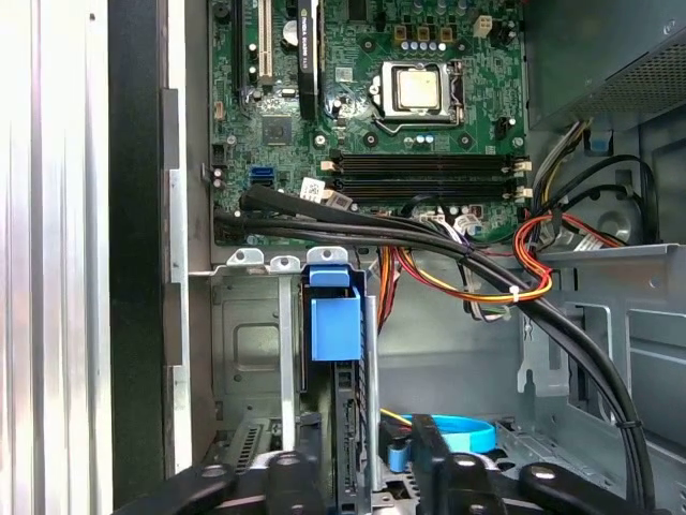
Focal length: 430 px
Depth-wise, of the spot at (392, 109) and the disk located at (352, 414), the nearer is the disk located at (352, 414).
For the spot at (229, 284) versus the spot at (607, 397), closer to the camera is the spot at (607, 397).
The camera depth at the spot at (455, 229) is 12 inches.
In this image, the spot at (572, 42) is behind the spot at (159, 194) by roughly 5 inches.
